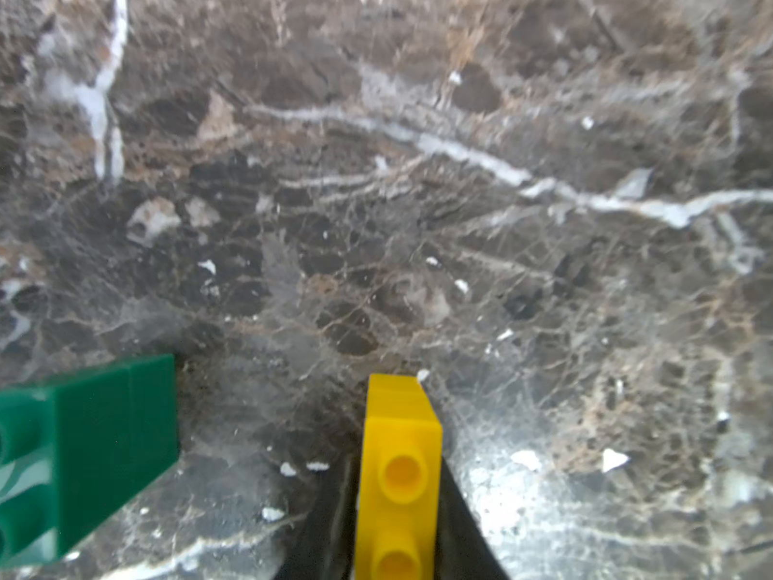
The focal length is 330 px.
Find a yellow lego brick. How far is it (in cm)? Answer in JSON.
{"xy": [403, 436], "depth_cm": 6.7}
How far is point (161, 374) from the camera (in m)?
0.095
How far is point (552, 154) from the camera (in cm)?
10.8
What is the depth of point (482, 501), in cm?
10.2
